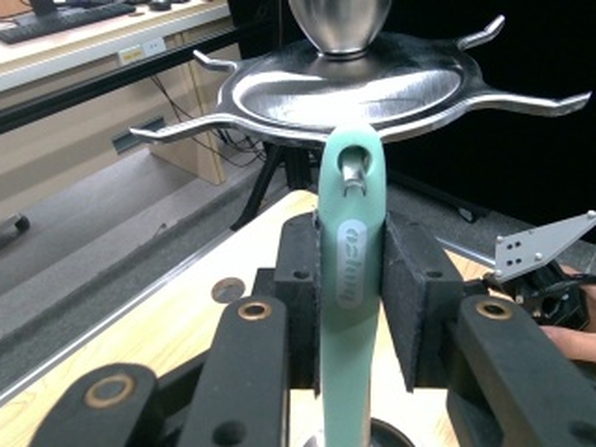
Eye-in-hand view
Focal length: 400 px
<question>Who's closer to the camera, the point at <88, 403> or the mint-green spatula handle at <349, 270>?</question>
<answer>the point at <88, 403></answer>
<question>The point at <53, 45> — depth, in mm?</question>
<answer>about 1265 mm</answer>
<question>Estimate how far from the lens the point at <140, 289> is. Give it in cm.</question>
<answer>about 149.4 cm</answer>
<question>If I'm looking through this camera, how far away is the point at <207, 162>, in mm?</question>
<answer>about 1938 mm</answer>
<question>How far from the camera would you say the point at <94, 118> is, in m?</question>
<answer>about 1.415 m</answer>
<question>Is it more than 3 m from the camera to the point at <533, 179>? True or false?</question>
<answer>false</answer>
